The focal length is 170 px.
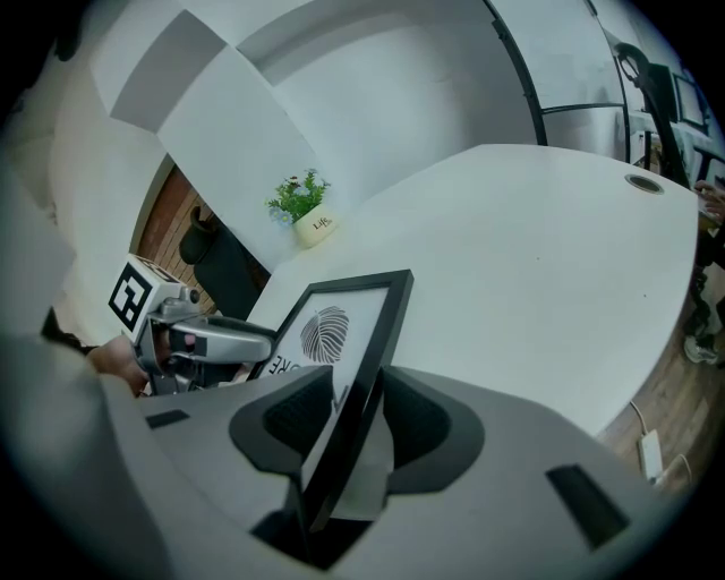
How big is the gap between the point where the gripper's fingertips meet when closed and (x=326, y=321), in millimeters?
71

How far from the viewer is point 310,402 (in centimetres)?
8.2

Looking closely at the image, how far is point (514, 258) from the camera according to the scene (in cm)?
11.4

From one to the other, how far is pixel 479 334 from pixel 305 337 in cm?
15.6

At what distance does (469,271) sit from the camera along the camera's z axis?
0.132 metres

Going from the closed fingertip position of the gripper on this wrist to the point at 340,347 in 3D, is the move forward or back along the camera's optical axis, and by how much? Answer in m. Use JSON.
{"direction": "forward", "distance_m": 0.036}

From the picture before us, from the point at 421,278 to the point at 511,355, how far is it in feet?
0.320

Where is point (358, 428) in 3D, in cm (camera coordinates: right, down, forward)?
(-0.3, 9.8, 9.7)

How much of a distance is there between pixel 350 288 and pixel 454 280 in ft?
0.341

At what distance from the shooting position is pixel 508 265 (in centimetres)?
11.4

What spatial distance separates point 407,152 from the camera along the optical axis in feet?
1.861

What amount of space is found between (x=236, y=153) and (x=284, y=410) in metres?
0.656

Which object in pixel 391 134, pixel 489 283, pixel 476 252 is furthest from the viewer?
pixel 391 134

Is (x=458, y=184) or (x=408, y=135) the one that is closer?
(x=458, y=184)

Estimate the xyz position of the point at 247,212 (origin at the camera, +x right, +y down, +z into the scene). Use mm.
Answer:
(-388, -246, 490)

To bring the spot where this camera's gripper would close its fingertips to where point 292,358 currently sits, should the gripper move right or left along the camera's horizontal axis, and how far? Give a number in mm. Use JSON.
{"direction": "left", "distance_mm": 63}

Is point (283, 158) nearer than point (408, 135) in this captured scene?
Yes

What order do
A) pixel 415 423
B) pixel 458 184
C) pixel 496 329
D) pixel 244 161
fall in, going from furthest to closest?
pixel 244 161
pixel 458 184
pixel 496 329
pixel 415 423

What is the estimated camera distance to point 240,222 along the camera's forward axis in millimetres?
507

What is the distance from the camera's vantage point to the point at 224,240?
53.9 cm

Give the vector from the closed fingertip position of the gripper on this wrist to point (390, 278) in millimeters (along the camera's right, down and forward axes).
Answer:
(33, -60, 54)

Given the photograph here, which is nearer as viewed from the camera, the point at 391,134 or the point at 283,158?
the point at 283,158

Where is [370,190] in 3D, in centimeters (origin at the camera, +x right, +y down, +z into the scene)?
(3.5, -38.8, 65.2)

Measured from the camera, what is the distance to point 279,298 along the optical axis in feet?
1.012

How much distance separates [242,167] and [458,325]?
655 millimetres

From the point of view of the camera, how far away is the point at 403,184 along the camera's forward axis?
0.440m

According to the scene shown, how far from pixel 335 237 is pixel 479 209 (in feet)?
0.962
